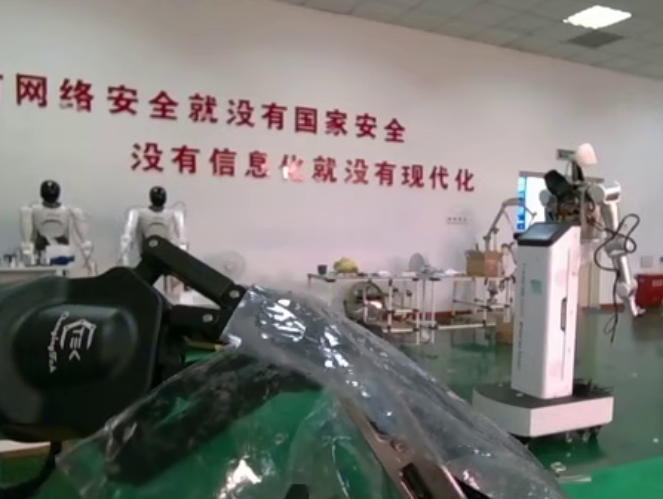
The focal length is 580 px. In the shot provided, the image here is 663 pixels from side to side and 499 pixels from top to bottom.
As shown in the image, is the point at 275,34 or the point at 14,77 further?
the point at 275,34

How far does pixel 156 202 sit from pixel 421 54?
13.058ft

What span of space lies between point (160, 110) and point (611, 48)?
5982 mm

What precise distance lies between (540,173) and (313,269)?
147.46 inches

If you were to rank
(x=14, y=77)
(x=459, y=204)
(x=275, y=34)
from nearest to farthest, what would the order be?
(x=14, y=77)
(x=275, y=34)
(x=459, y=204)

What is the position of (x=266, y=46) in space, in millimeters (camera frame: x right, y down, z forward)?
(-756, -2378, 7064)

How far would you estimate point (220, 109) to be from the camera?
22.712 feet

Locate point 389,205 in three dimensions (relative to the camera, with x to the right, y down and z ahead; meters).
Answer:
(0.766, -0.568, 7.651)

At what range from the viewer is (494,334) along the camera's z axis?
21.267 feet

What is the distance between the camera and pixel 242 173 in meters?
7.024

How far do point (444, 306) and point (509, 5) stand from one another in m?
3.743

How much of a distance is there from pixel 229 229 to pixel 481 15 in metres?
3.984

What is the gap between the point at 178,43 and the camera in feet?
22.101

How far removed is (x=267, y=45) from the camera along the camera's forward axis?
278.32 inches

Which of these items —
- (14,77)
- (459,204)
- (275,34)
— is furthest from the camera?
(459,204)

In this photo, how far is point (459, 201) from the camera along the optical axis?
7.981 metres

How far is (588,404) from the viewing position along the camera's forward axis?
291.6 centimetres

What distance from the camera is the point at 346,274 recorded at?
6286mm

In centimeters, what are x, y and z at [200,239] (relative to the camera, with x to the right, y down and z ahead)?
(-149.5, -10.3, 687.5)

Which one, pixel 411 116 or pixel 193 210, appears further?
pixel 411 116

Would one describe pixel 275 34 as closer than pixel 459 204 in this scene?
Yes

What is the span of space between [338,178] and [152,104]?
231.1 cm

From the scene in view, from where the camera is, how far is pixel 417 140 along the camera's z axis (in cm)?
776.5
